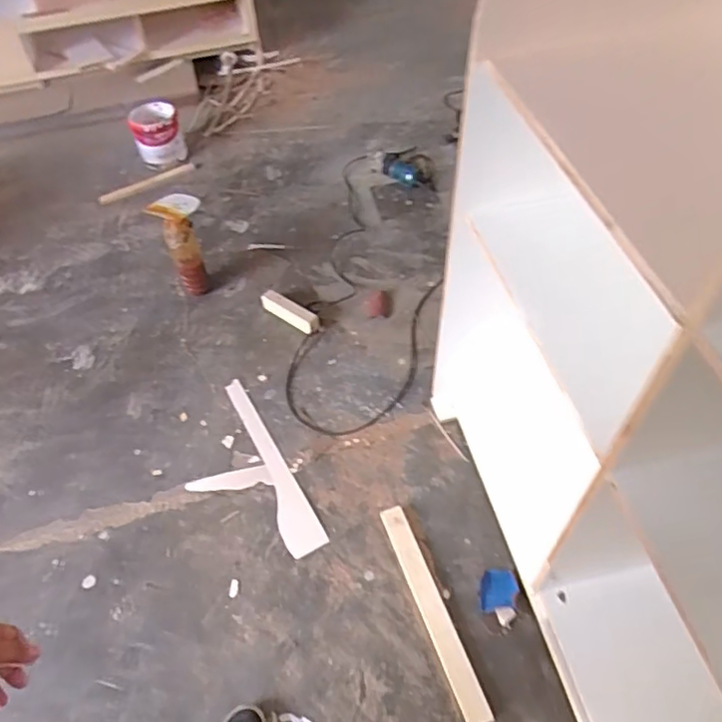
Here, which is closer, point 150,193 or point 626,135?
point 626,135

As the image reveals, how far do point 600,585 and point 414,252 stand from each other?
124.4cm

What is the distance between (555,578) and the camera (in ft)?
3.98

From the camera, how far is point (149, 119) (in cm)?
239.4

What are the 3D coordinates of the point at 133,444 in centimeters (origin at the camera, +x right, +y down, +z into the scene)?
(-60.9, 22.2, 158.0)

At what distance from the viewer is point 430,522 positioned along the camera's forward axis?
1416mm

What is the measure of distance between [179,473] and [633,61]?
4.416ft

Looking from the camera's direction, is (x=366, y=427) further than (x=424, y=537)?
Yes

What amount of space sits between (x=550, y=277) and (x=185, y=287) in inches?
44.02

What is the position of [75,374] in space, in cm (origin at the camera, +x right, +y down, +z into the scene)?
(-84.5, 4.0, 174.3)

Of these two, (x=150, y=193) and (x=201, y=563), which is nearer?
(x=201, y=563)

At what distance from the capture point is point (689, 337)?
60.5cm

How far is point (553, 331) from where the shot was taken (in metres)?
1.58

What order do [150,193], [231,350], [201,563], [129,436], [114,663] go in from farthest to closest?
[150,193]
[231,350]
[129,436]
[201,563]
[114,663]

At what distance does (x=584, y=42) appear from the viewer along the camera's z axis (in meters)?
1.02

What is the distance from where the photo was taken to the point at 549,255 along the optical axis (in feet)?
4.49

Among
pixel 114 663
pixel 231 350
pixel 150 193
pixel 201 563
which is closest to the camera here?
pixel 114 663

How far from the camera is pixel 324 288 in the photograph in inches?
76.08

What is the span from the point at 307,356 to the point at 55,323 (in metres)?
0.82

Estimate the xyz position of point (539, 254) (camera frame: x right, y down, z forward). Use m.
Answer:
(0.409, -0.244, 1.377)

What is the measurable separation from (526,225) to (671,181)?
1.164 feet

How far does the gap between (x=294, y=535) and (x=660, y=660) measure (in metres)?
0.79

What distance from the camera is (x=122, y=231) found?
2.20 m
